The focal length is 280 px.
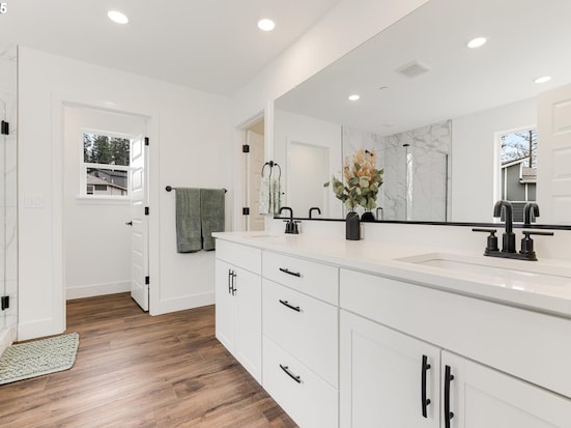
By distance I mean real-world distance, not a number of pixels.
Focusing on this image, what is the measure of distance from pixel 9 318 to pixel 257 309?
2.23 meters

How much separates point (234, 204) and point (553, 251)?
2802 mm

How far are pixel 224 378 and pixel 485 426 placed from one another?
5.07 feet

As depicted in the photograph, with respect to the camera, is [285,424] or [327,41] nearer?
[285,424]

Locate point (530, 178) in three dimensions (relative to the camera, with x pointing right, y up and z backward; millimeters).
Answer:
(937, 135, -1050)

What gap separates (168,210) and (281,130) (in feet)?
5.08

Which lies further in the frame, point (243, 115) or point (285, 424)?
point (243, 115)

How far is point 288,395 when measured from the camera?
4.53 feet

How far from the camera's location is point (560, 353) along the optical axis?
56 cm

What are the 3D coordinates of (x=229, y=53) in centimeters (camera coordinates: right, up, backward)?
(-49, 142, -249)

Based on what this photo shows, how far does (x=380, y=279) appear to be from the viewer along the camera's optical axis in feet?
3.05

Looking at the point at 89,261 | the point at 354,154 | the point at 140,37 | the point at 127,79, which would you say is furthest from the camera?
the point at 89,261

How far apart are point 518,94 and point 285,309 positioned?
1.34 m

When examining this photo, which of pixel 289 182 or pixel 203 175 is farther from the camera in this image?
pixel 203 175

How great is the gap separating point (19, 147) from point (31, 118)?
0.27 m

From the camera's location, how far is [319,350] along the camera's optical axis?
1.18 metres

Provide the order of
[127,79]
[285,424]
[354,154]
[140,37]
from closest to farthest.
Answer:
1. [285,424]
2. [354,154]
3. [140,37]
4. [127,79]

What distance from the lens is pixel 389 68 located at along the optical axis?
1533mm

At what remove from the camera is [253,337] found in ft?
5.60

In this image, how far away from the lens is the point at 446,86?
1295 millimetres

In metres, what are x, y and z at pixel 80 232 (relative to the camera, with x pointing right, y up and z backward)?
(-2.57, -0.23, -3.56)

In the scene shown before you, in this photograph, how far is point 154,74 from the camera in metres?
2.89

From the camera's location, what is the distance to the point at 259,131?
3.28 meters
